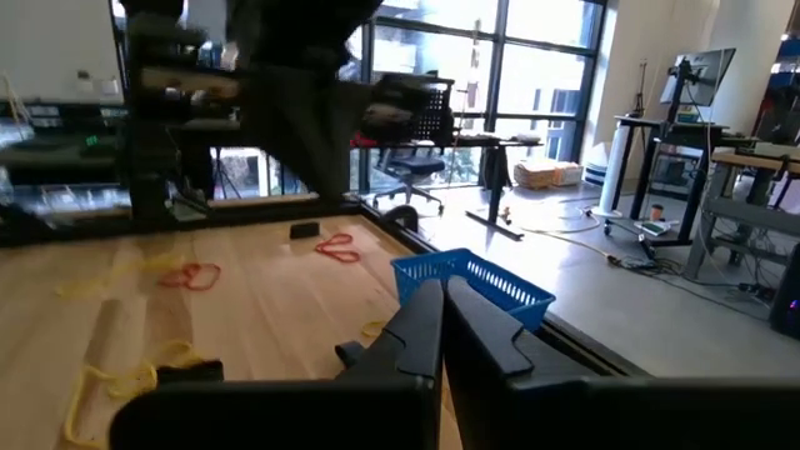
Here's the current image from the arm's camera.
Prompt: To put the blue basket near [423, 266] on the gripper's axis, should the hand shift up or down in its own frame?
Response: down

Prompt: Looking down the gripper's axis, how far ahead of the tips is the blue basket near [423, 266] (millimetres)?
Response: 344 millimetres

